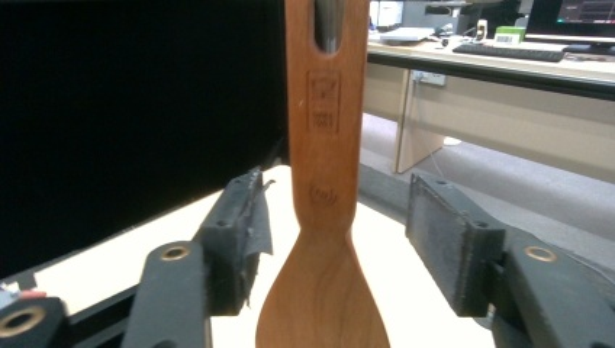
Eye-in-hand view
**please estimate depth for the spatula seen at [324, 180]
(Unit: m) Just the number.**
0.092

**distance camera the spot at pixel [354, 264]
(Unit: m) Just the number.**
0.101

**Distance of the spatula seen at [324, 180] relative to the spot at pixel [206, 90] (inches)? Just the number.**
37.9

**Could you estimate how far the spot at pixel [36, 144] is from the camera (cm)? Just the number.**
71.6

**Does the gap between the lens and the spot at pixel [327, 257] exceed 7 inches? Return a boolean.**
False

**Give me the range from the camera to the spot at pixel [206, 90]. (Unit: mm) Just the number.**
967

